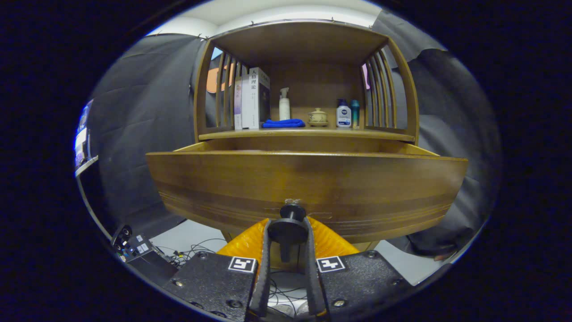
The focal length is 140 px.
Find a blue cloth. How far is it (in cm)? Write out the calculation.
Pixel: (283, 123)
Edges: (262, 124), (304, 122)
Size in pixels = sqrt((304 - 262)^2 + (124 - 122)^2) = 42 px
Real size: about 14.7 cm
Distance from the camera = focal length * real size / size in pixels = 140 * 14.7 / 42 = 49.0 cm
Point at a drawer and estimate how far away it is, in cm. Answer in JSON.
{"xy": [308, 185], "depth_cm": 13.2}
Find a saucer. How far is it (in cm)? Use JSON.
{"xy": [317, 117], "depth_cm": 52.1}
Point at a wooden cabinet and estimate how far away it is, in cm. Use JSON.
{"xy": [308, 80], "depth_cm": 54.5}
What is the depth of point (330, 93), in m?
0.552
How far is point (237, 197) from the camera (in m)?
0.146
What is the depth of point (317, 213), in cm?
14.0
